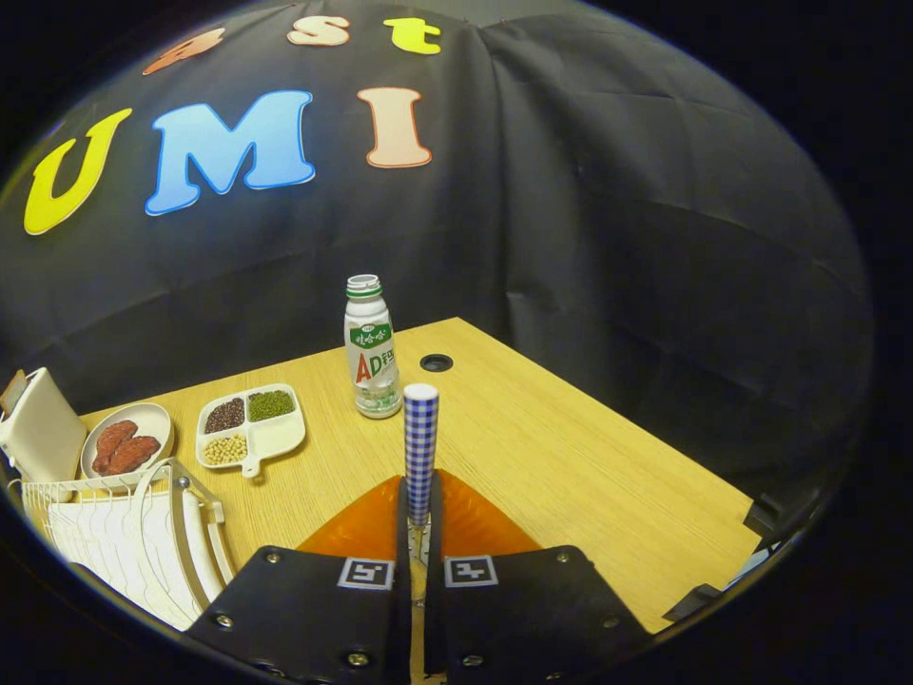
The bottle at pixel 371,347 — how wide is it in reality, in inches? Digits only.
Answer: 2.1
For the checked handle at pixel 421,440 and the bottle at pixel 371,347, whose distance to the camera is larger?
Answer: bottle
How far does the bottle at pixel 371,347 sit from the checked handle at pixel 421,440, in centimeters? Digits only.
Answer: 24.6
